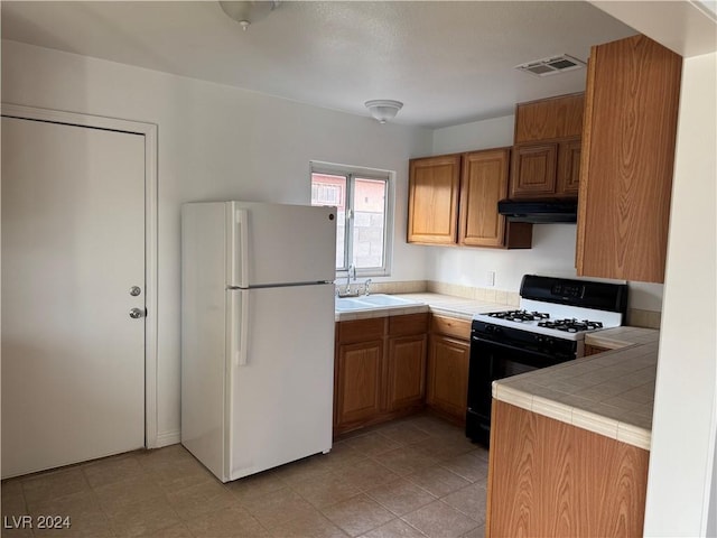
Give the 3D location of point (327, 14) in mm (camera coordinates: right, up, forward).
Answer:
(-129, 1063, 2088)

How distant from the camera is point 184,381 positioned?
320 centimetres

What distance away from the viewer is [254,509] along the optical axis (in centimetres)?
257

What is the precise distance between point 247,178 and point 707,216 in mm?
2778

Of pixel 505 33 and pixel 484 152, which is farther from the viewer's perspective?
pixel 484 152

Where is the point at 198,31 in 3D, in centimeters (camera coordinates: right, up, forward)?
(-75, 112, 237)

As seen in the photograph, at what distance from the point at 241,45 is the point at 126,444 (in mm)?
2458

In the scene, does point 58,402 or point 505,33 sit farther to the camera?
point 58,402

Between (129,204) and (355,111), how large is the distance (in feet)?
5.93

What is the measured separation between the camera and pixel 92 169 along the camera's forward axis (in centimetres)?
289

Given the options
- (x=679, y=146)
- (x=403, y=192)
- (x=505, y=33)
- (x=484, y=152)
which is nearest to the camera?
(x=679, y=146)

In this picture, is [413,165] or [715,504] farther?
[413,165]

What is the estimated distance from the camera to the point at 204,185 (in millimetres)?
3281

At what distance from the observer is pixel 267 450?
2881 mm

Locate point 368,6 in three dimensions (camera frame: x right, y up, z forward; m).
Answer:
(0.04, 1.05, 2.01)

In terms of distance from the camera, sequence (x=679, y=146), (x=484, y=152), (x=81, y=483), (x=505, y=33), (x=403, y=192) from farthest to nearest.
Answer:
(x=403, y=192), (x=484, y=152), (x=81, y=483), (x=505, y=33), (x=679, y=146)

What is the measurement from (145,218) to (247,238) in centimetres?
85

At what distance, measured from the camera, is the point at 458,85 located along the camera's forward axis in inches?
121

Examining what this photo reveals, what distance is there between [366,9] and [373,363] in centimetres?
230

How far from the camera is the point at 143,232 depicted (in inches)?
121

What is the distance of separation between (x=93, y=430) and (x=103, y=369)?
0.38 meters

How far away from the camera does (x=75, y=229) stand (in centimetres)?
285

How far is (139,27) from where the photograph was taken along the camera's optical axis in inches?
92.6
